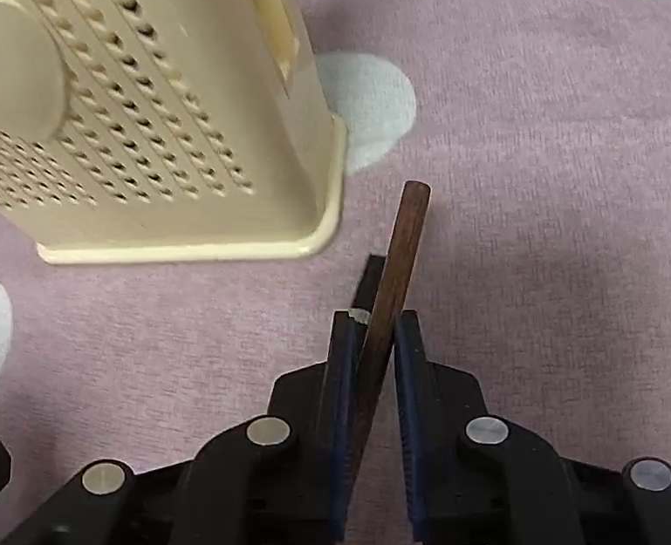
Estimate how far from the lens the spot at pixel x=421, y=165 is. 18.3 centimeters.
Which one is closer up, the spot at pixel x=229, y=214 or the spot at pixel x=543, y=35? The spot at pixel x=229, y=214.
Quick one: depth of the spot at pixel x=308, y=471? 7.9 centimeters.
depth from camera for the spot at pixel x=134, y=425 16.5 centimeters.
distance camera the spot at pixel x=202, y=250 18.4 centimeters.
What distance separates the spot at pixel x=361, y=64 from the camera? 21.4 centimeters.
